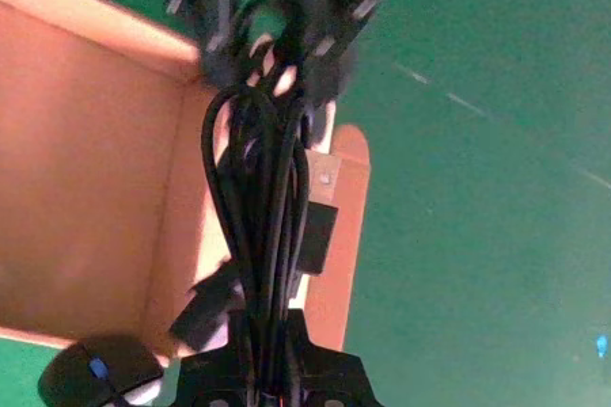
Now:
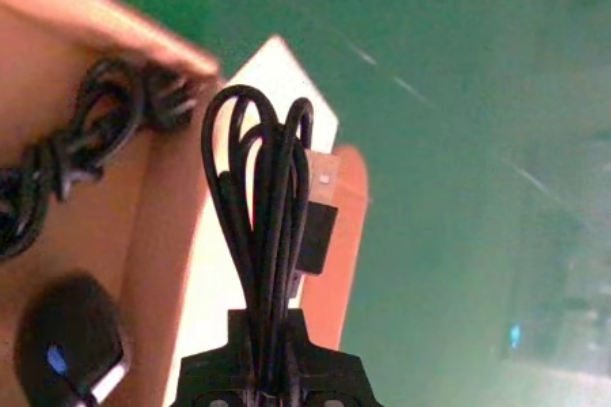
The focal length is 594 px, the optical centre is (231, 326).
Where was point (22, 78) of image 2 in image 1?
[84, 83]
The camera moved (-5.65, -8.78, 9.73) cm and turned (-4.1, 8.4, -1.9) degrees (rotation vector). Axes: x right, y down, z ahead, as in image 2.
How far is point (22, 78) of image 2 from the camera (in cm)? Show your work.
Same point in image 1: (84, 83)
Lens distortion: small
Without the rotation = (84, 83) rotated by (4.1, -8.4, 1.9) degrees = (-10, 11)
Shift in y = 11 - 78 = -67 px
Pixels from centre = 11 - 326 = -315 px
Depth = (focal length * move down - pixels from centre * move ahead) / shift = (594 * (-8.78) - (-315) * 9.73) / (-67) = (-5215.32 - (-3064.95)) / (-67) = -2150.37 / (-67) = 32.1 cm
